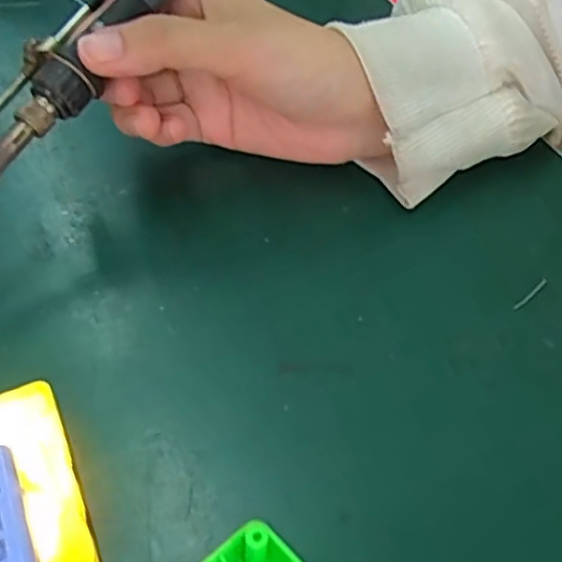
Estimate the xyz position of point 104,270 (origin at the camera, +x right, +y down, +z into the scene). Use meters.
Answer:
(-0.068, -0.004, 0.263)

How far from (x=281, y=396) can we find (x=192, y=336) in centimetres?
4.0

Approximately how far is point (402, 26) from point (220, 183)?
10.1 centimetres

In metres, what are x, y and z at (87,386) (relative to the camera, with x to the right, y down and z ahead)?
(-0.065, 0.035, 0.233)

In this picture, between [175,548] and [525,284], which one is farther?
[525,284]

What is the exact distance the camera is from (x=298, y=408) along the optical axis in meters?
0.23

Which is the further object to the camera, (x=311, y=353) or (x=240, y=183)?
(x=240, y=183)

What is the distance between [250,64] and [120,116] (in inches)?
2.16

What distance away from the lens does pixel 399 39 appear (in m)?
0.27

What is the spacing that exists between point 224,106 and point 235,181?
0.03 metres

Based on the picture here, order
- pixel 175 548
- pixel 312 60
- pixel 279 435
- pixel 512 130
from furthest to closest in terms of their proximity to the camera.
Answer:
pixel 512 130 → pixel 312 60 → pixel 279 435 → pixel 175 548

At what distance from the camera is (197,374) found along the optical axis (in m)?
0.24

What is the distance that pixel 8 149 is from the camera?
0.23 metres

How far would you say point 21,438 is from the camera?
0.21 meters

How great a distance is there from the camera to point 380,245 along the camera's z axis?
27.2 centimetres

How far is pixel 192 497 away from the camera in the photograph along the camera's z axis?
210 mm

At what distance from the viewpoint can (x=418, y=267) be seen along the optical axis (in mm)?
263

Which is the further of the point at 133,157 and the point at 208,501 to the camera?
the point at 133,157

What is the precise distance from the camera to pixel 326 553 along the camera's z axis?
0.694ft

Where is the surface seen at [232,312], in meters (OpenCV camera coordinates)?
(-0.018, 0.012, 0.253)

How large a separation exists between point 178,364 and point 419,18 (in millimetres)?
172

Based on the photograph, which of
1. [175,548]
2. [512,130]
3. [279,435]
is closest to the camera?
[175,548]

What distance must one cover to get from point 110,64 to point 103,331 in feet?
0.31
